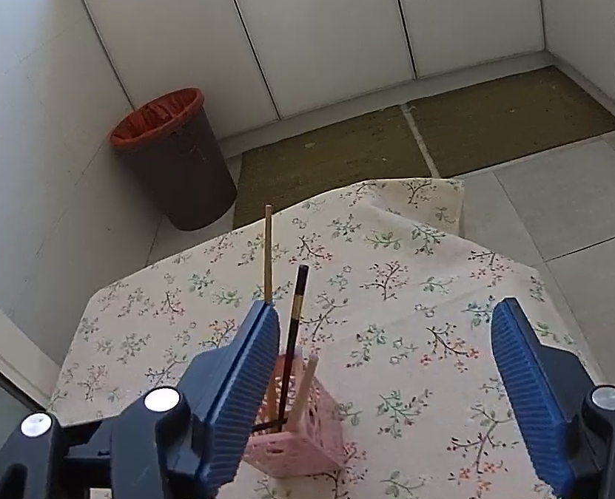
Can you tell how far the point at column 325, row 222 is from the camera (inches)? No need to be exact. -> About 23 in
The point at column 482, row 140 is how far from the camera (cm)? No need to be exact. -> About 104 cm
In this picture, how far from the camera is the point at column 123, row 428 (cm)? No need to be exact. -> About 7 cm
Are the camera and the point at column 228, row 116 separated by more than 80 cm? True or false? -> True
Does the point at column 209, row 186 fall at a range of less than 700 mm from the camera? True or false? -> False
